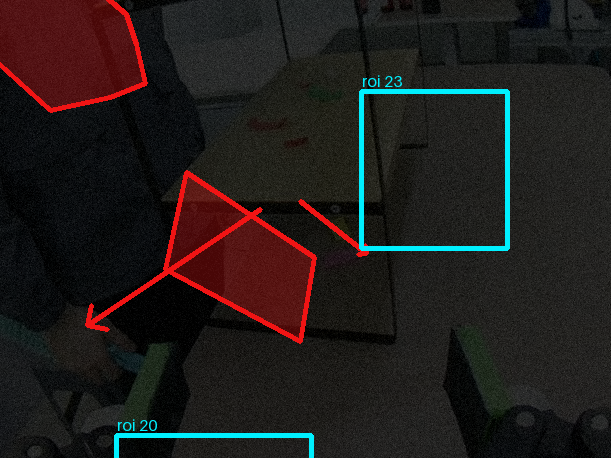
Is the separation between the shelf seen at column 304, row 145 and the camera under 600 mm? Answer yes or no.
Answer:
yes
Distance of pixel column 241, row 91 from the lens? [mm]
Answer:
about 1178 mm
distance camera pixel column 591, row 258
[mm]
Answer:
about 489 mm
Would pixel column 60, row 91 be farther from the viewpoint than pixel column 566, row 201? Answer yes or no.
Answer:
no
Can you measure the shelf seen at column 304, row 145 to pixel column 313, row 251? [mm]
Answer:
about 172 mm
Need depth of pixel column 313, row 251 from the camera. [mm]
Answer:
about 596 mm
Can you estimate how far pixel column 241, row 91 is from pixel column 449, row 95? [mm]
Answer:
about 522 mm
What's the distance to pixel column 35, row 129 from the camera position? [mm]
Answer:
about 460 mm
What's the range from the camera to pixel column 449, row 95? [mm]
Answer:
about 908 mm
